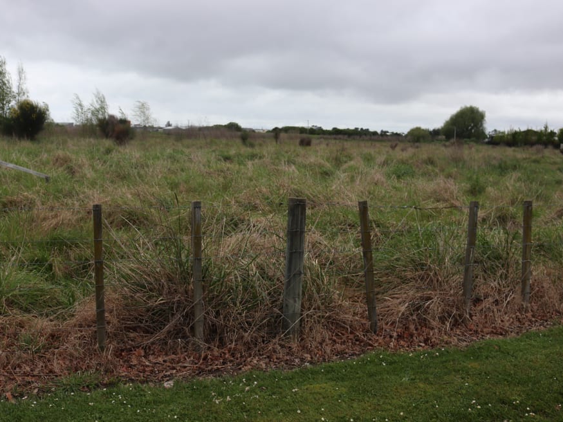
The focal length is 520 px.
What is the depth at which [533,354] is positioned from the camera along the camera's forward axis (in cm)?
408

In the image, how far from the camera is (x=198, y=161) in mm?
12654

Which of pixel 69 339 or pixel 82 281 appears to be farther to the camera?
pixel 82 281

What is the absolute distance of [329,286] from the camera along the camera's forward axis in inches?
184

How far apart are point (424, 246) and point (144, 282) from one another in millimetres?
2905

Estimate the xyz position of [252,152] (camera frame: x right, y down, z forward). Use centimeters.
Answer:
(-90, -184, 1612)

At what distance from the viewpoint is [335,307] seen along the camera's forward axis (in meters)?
4.60

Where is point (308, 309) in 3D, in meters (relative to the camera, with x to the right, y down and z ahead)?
(0.24, 0.86, 4.51)

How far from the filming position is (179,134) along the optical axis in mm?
25563

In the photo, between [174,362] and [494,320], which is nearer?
[174,362]

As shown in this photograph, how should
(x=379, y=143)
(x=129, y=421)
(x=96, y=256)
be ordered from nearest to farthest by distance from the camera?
(x=129, y=421)
(x=96, y=256)
(x=379, y=143)

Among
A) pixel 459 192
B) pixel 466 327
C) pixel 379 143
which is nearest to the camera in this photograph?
pixel 466 327

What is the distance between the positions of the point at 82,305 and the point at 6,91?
86.7 ft

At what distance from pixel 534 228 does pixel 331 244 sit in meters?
3.79

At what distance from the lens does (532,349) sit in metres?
4.17

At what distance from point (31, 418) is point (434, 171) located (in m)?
12.6

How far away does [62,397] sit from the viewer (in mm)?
3413

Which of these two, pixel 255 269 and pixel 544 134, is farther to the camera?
pixel 544 134

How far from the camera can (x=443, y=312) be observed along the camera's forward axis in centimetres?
479

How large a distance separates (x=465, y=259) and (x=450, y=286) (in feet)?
0.98

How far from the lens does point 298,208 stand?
13.7 ft

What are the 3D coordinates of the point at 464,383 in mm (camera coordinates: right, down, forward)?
(1280, 1210, 3586)

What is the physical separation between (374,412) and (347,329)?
4.29ft
